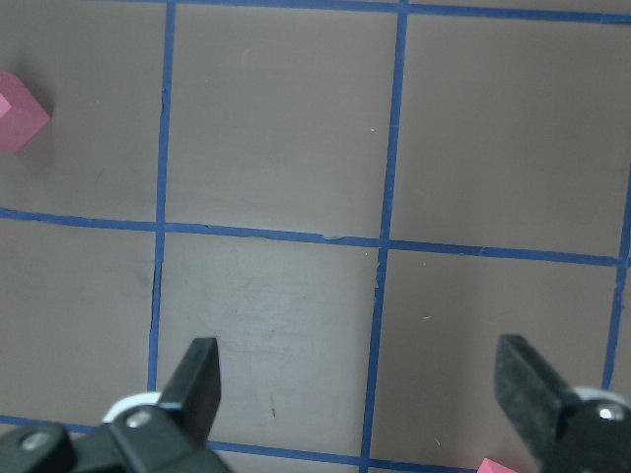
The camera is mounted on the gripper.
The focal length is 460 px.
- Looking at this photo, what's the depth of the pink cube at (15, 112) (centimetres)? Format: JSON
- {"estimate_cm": 44.3}
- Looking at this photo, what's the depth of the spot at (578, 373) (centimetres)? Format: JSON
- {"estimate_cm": 46.9}
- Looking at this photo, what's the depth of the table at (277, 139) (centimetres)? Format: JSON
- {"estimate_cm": 47.1}
